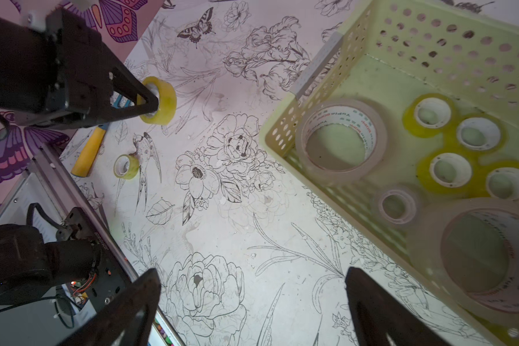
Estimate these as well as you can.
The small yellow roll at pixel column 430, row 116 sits 11 in from the gripper's fingertips.
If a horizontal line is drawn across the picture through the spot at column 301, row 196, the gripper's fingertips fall below it.
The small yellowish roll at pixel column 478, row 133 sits 12 in from the gripper's fingertips.
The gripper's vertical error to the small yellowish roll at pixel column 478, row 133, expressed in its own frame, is 1 in up.
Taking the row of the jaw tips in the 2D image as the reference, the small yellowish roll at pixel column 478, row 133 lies above it.
